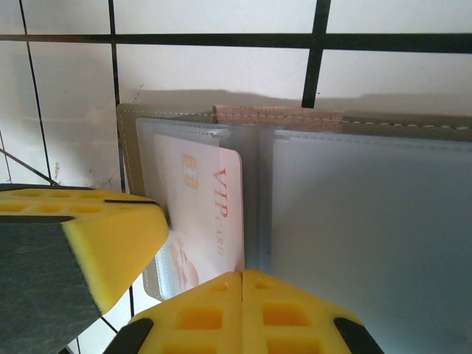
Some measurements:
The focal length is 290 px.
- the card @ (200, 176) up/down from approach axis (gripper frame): 2.8 cm up
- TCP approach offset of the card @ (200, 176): 2.4 cm
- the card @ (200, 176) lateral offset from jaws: 1.4 cm left
